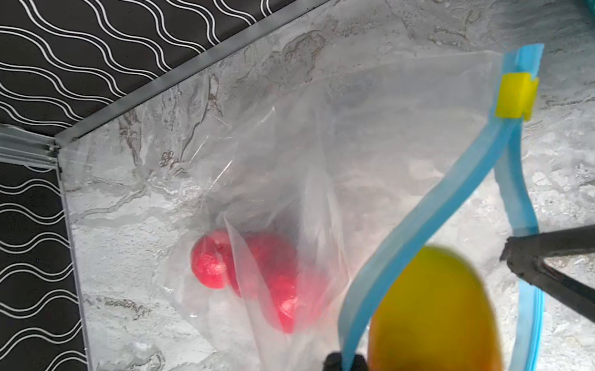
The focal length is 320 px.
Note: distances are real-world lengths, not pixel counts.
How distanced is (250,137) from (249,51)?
104 mm

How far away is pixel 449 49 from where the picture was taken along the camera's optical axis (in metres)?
0.320

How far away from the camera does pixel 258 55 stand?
0.414 m

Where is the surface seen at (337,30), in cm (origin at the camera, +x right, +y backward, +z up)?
(5.0, -37.5, 17.0)

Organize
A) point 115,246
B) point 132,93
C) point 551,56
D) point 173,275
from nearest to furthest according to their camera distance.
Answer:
point 551,56
point 173,275
point 115,246
point 132,93

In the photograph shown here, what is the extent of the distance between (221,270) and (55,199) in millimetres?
362

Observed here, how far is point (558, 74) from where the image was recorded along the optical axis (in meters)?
0.275

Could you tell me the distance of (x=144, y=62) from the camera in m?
0.476

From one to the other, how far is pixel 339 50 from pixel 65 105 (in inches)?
15.74

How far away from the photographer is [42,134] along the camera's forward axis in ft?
1.822

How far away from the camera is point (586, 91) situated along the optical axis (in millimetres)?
263

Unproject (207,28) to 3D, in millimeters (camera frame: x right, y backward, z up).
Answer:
(-111, -445, 190)

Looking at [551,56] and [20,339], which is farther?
[20,339]

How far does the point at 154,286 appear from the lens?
0.429 m

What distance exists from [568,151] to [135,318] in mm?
516

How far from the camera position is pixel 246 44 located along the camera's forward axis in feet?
1.420

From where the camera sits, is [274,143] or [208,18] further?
[208,18]
